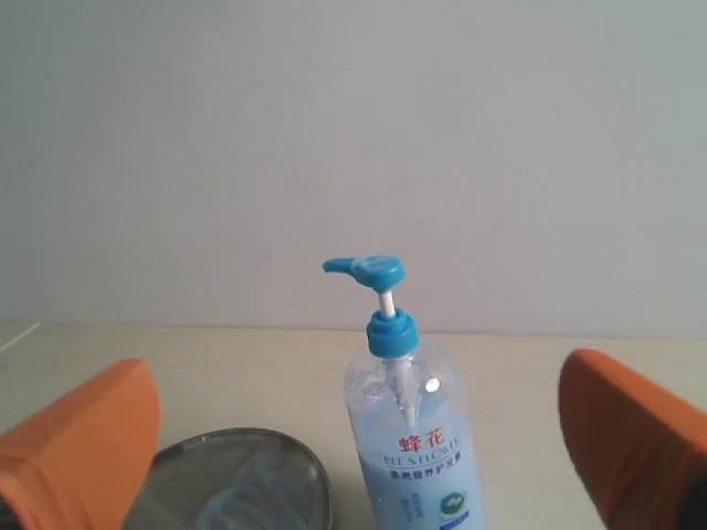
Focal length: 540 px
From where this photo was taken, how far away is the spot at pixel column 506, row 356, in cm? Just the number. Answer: 63.1
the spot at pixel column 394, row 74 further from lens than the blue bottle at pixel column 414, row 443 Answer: Yes
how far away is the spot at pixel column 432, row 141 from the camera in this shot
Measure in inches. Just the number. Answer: 23.2
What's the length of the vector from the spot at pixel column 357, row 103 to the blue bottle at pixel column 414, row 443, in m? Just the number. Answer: 0.375
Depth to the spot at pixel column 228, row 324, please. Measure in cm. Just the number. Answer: 82.2
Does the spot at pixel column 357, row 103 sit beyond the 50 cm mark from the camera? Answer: Yes
